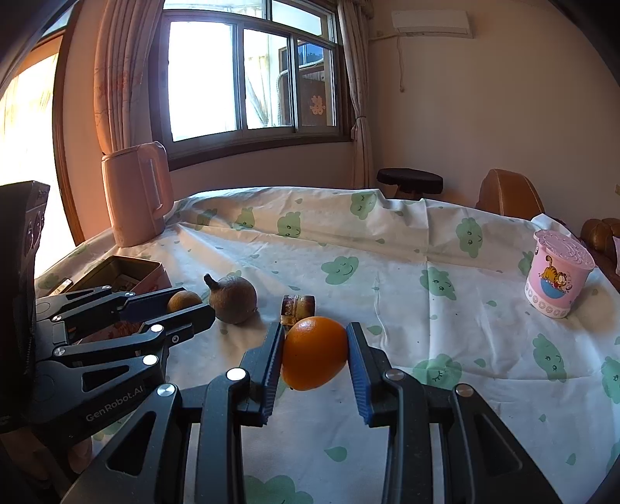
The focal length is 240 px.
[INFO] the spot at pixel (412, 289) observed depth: 253mm
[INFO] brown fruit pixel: (182, 301)
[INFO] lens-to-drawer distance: not in frame
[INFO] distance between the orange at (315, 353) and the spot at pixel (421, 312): 160mm
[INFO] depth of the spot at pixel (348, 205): 372mm
